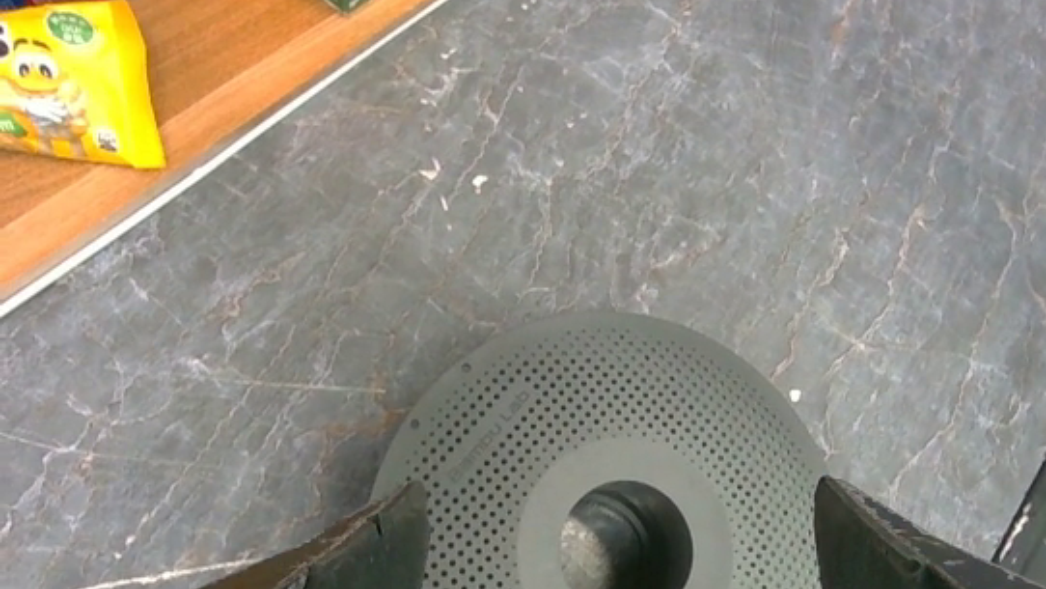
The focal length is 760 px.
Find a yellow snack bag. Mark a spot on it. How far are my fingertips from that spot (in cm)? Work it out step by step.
Where the fingertips would meet: pixel (617, 504), depth ≈ 14.9 cm
Yellow snack bag: pixel (74, 93), depth ≈ 30.4 cm
Ahead = object depth - fingertip depth = 30.4 - 14.9 = 15.5 cm
Right of the fingertips ≈ -22.3 cm
Down from the fingertips ≈ -14.6 cm
Straight-line distance = √(ahead² + right² + down²) = √(15.5² + (-22.3)² + (-14.6)²) = 30.8 cm
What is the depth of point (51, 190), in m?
0.315
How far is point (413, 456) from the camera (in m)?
0.281
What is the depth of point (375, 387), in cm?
34.8
